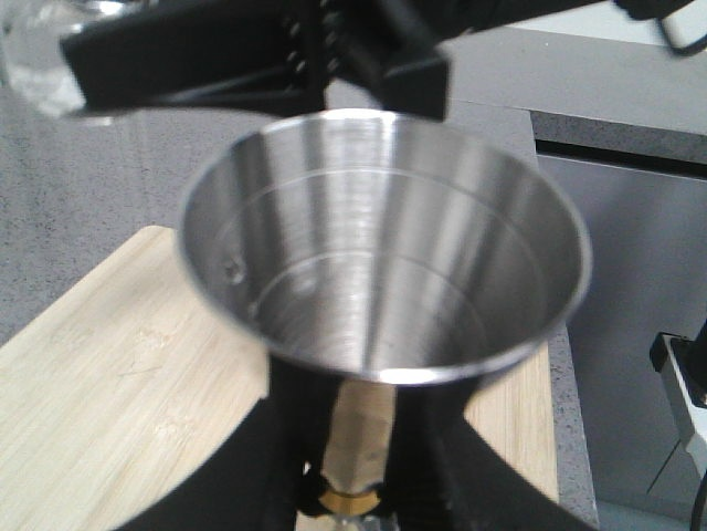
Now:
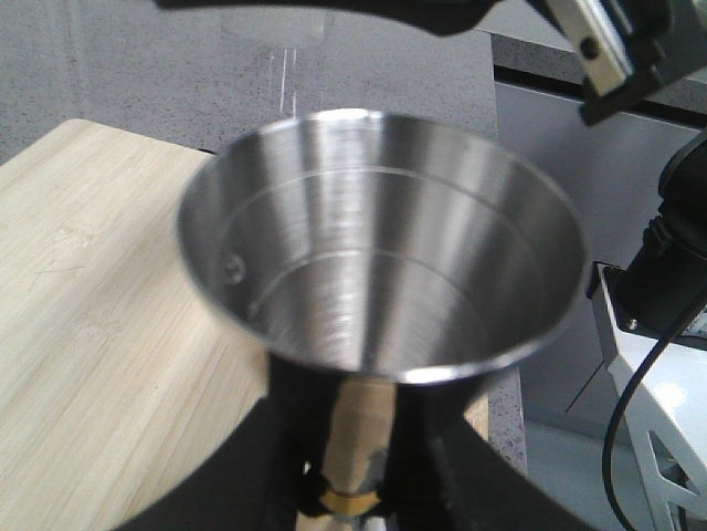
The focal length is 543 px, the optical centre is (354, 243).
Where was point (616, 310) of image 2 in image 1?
[688, 384]
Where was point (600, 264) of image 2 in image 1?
[666, 335]
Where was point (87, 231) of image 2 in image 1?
[163, 332]
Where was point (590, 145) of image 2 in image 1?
[643, 209]
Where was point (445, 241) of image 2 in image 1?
moved
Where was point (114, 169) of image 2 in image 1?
hidden
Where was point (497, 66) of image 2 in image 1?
[539, 140]
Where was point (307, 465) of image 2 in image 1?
on the gripper
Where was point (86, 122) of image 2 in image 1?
[159, 228]
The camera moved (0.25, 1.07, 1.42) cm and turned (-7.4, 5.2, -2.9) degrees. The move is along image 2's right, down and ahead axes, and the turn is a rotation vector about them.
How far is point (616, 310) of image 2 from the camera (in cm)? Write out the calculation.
Same point in image 1: (688, 384)
Lens distortion: small
Without the rotation = (688, 384) rotated by (7.4, -5.2, 2.9) degrees = (611, 320)
Parallax in y = 320 − 310 = 10 px
Pixels from centre = 320 − 243 = 77 px
Depth = (focal length × move down − pixels from centre × move ahead) ÷ parallax = (543 × 1.07 − 77 × 1.42) ÷ 10 = (581.01 − 109.34) ÷ 10 = 471.67 ÷ 10 = 47.2 cm
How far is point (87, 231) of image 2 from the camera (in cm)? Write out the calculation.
Same point in image 1: (163, 332)
Lens distortion: small
Without the rotation = (163, 332) rotated by (7.4, -5.2, 2.9) degrees = (106, 252)
Parallax in y = 252 − 231 = 21 px
Pixels from centre = 252 − 243 = 9 px
Depth = (focal length × move down − pixels from centre × move ahead) ÷ parallax = (543 × 1.07 − 9 × 1.42) ÷ 21 = (581.01 − 12.78) ÷ 21 = 568.23 ÷ 21 = 27.1 cm
